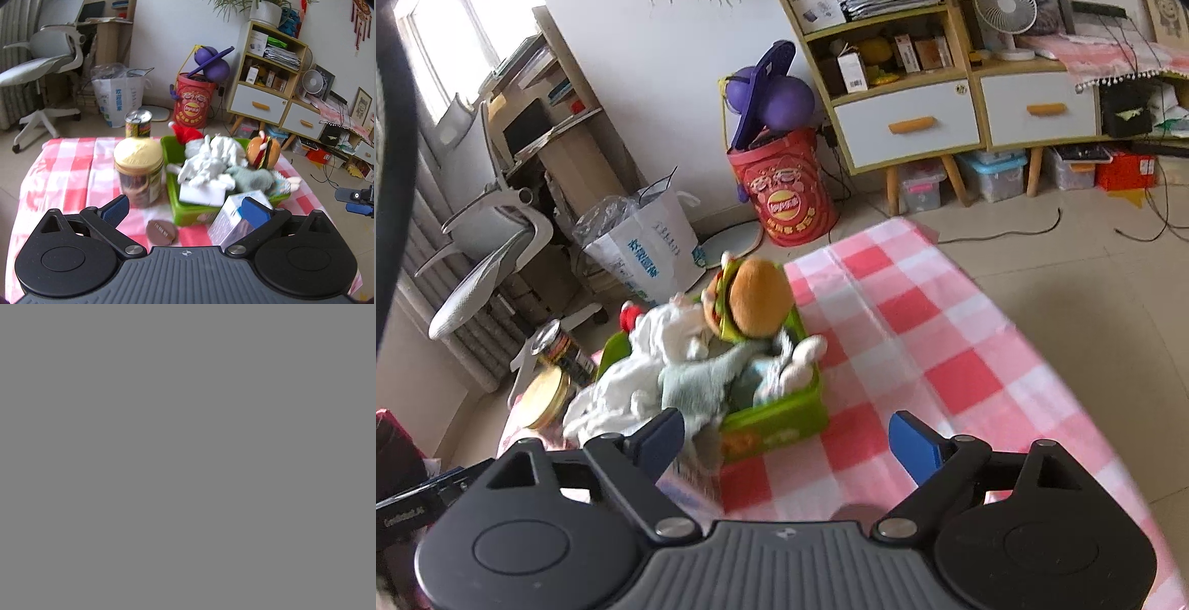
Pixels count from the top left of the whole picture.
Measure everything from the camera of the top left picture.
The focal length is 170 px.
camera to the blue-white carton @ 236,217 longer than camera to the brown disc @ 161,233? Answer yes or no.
no
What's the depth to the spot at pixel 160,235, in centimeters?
26.9 centimeters.
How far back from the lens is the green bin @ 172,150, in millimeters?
Somewhere near 409 millimeters.
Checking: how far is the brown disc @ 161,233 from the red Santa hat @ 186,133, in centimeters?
Estimated: 21.6 centimeters.
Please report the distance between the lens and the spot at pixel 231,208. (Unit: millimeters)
Somewhere near 223 millimeters.
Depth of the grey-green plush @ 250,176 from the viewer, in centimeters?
28.8 centimeters.
